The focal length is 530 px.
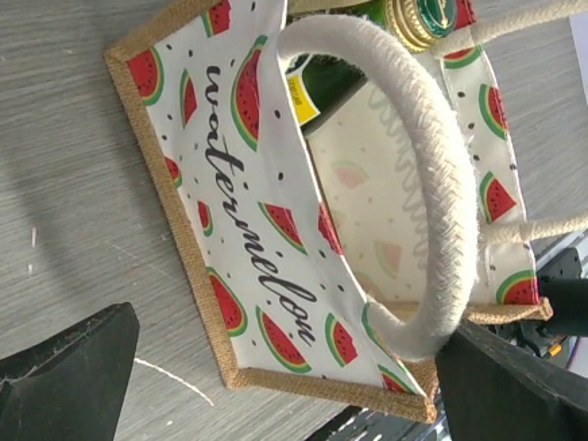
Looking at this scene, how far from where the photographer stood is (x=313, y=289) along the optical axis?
0.25m

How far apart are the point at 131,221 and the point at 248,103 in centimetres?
12.5

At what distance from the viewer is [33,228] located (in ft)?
0.92

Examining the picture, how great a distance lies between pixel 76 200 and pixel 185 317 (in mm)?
95

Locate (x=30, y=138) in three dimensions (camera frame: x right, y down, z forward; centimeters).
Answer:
(-14.1, -4.4, 28.4)

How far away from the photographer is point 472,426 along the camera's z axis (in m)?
0.11

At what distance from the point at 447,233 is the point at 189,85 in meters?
0.19

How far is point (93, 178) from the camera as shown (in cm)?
30.3

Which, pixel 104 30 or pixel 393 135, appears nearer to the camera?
pixel 104 30

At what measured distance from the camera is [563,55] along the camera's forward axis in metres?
0.68

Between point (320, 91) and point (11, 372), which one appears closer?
point (11, 372)

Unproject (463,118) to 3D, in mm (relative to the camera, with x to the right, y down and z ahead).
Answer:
(98, -59, 309)

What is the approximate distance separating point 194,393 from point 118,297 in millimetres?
79

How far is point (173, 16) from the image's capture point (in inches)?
10.27

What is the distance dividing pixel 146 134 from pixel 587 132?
2.021 ft

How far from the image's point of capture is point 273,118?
21.7 centimetres

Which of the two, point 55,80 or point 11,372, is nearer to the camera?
point 11,372

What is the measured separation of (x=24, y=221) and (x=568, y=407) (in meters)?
0.27

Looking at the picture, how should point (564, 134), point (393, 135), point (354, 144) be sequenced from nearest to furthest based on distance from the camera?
point (393, 135) → point (354, 144) → point (564, 134)

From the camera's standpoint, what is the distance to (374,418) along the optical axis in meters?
0.42

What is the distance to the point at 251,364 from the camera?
1.082 ft

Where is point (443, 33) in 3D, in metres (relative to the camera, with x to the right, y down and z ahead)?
(0.057, -0.072, 0.207)

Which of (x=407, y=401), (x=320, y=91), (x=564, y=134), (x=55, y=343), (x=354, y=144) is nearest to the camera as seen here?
(x=55, y=343)
